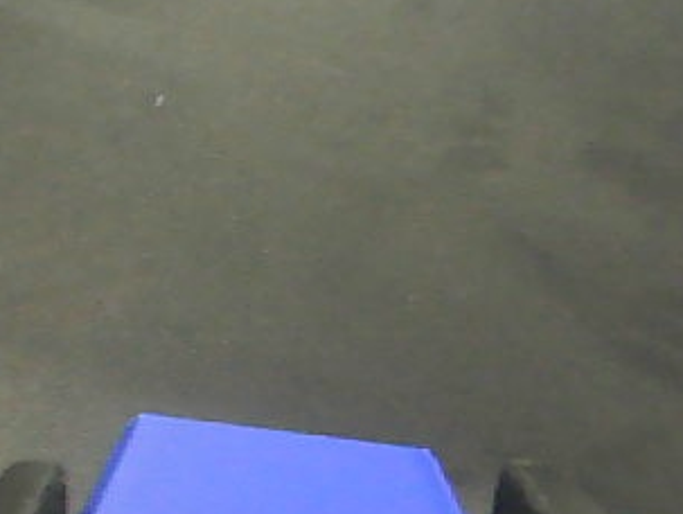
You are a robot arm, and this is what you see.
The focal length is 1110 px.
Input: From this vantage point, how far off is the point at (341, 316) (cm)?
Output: 73.9 centimetres
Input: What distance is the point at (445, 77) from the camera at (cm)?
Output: 97.3 centimetres
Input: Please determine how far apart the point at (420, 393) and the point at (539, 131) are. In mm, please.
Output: 329 millimetres
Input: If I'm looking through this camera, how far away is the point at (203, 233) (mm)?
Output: 765 millimetres
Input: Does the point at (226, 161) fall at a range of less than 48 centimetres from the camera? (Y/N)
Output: N
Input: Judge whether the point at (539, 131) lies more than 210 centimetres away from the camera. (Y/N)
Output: N
